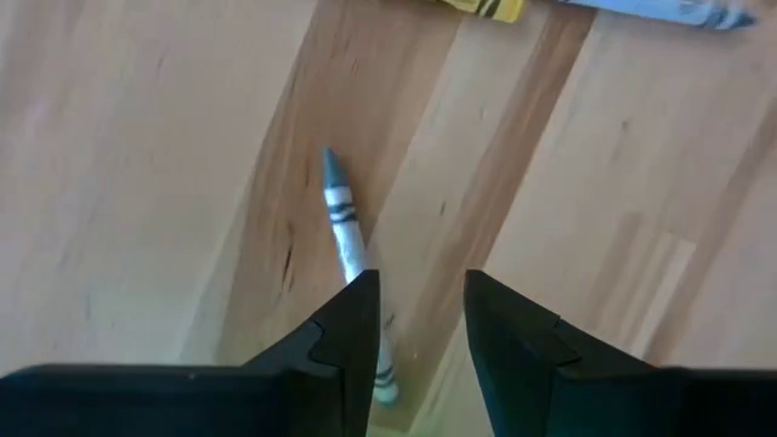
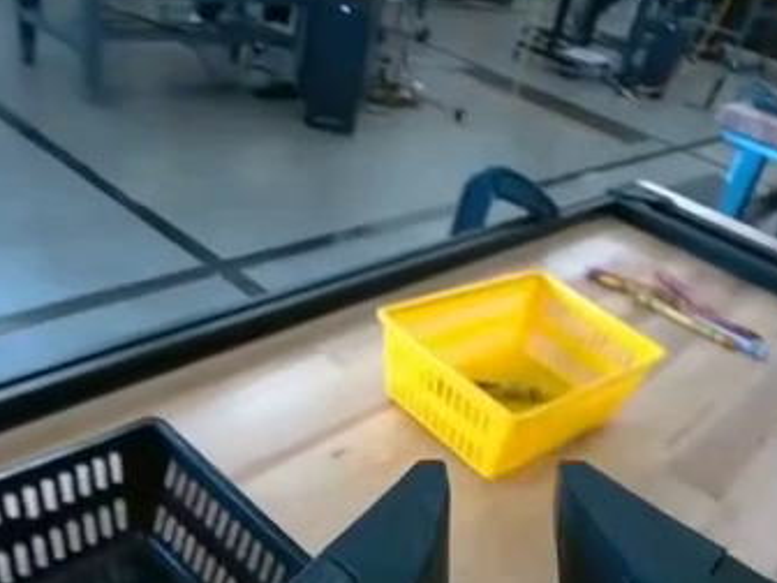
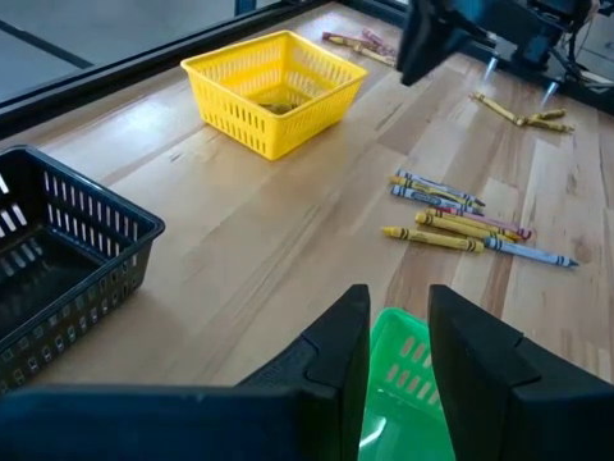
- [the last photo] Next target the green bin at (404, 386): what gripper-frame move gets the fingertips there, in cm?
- 1.2 cm to the right / 10.9 cm down / 9.9 cm forward
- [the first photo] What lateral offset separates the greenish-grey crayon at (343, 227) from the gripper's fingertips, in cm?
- 2.6 cm to the left
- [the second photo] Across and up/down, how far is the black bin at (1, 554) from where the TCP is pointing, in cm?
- 17.6 cm to the left / 10.5 cm down
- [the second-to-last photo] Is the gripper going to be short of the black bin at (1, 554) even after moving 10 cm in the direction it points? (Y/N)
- Y
